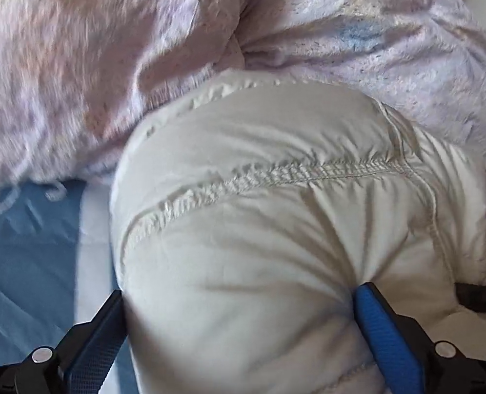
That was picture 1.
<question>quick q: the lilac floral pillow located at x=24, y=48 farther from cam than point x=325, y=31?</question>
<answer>No</answer>
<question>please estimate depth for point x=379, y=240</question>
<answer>120 mm</answer>
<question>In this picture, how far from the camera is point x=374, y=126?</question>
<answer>153 mm</answer>
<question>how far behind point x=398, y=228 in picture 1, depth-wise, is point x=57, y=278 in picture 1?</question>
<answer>70 mm</answer>
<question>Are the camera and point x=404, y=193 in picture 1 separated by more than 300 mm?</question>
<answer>No</answer>
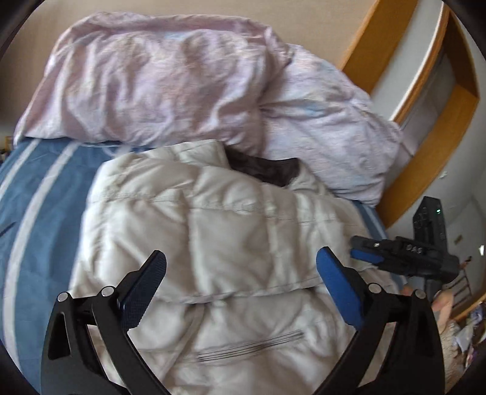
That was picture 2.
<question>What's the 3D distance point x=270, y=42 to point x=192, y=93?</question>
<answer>224 mm</answer>
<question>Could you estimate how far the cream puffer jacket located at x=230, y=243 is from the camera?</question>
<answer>187 mm</answer>
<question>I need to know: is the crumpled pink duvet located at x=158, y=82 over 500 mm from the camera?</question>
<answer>No</answer>
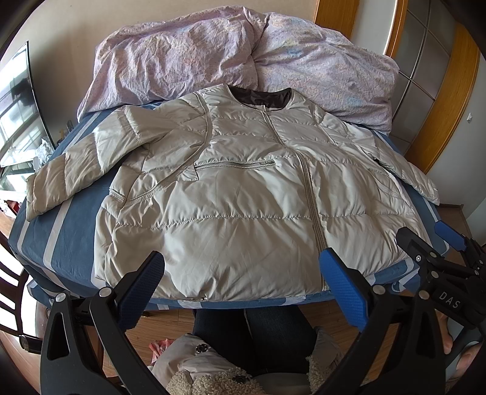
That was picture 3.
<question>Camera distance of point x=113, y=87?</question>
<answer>407 mm</answer>
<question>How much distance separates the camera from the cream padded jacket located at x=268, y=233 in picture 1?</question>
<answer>107 mm</answer>
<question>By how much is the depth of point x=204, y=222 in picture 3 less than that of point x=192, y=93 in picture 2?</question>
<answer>85 mm</answer>
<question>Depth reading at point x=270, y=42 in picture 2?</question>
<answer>309 mm</answer>
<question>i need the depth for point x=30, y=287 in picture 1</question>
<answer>180 mm</answer>
